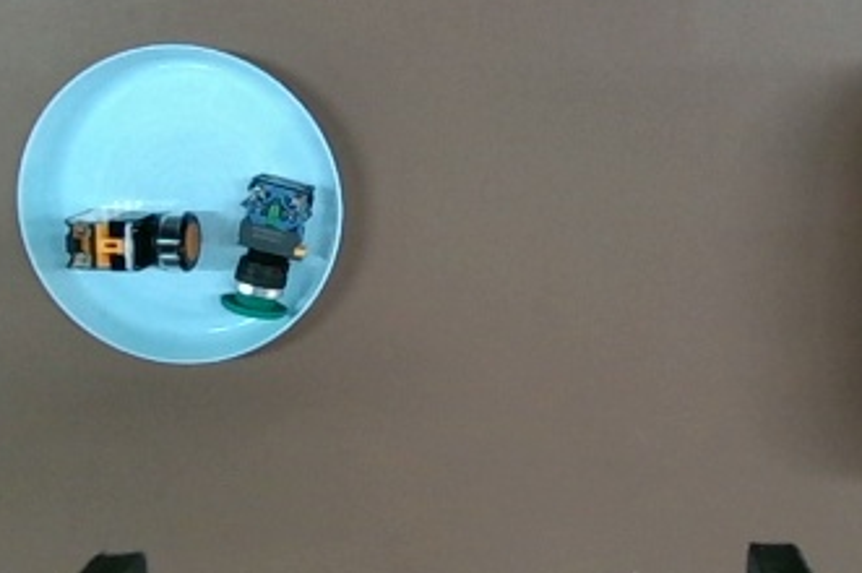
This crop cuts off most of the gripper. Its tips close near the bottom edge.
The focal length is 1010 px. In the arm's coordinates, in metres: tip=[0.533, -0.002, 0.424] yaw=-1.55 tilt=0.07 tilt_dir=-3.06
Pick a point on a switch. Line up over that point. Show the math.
Switch: pixel (134, 243)
Going straight down, the gripper lands at: (498, 178)
Gap right in the image: about -0.202 m
Gap up in the image: about -0.027 m
Image right, in the arm's axes = (cos(yaw), sin(yaw)) = (cos(-1.55), sin(-1.55)) = (0.021, -1.000)
Image up, in the arm's axes = (-sin(yaw), cos(yaw)) = (1.000, 0.021)
Move = gap right * image right + gap up * image up = -0.202 * (0.021, -1.000) + (-0.027) * (1.000, 0.021) = (-0.031, 0.201) m
Target = tip + move = (0.533, -0.002) + (-0.031, 0.201) = (0.502, 0.199) m
Length of the move = sqrt((-0.031)^2 + 0.201^2) = 0.203 m
Lined up to begin with (within 0.02 m)? 0.203 >= 0.02, so no
